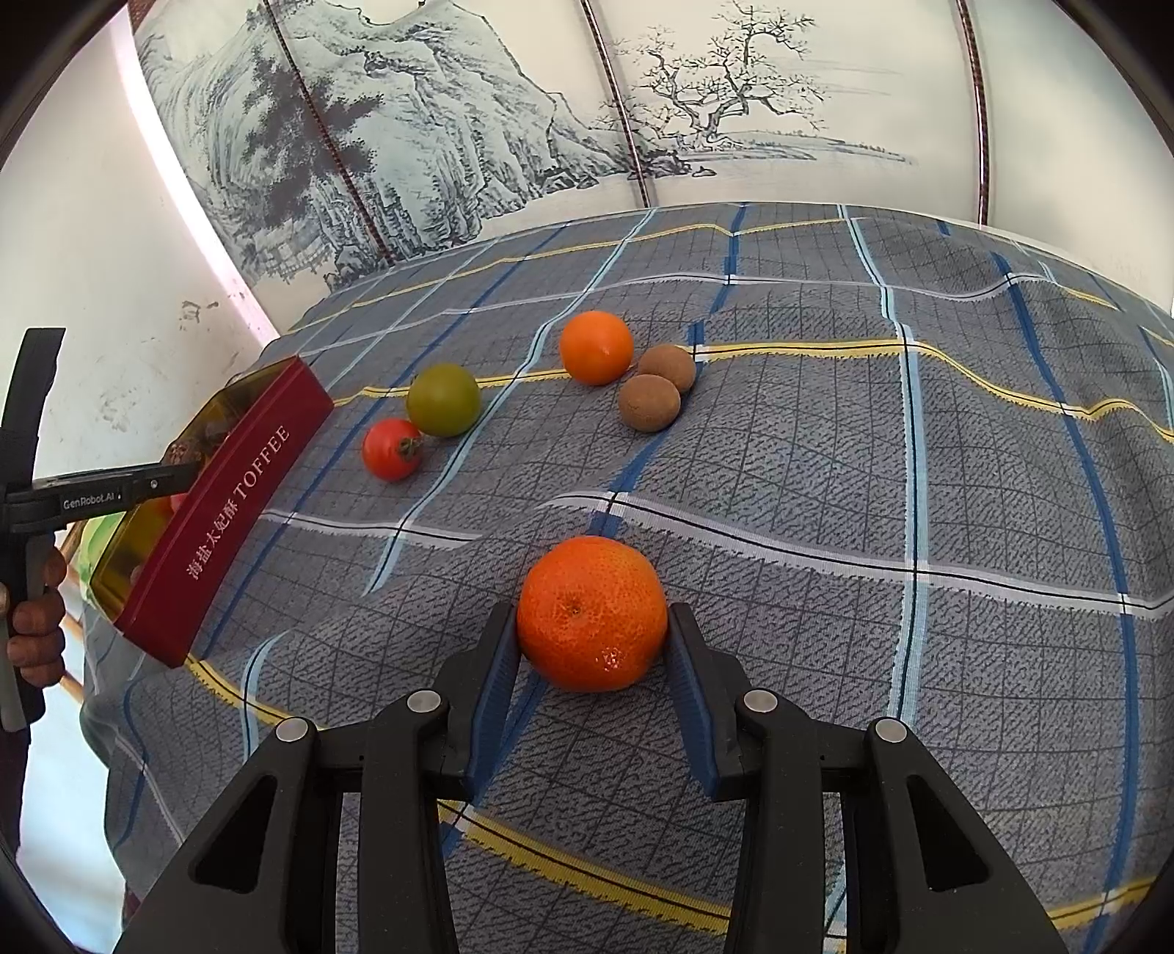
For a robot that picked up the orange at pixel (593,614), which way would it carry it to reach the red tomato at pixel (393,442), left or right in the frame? Left
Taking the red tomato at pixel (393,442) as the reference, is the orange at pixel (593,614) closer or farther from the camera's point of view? Closer
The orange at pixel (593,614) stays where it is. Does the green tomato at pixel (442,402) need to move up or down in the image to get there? Down
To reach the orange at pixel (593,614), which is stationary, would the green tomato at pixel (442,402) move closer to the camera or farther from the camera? Closer
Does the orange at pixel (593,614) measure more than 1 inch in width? Yes
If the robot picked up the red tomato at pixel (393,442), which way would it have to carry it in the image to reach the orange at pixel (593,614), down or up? Down
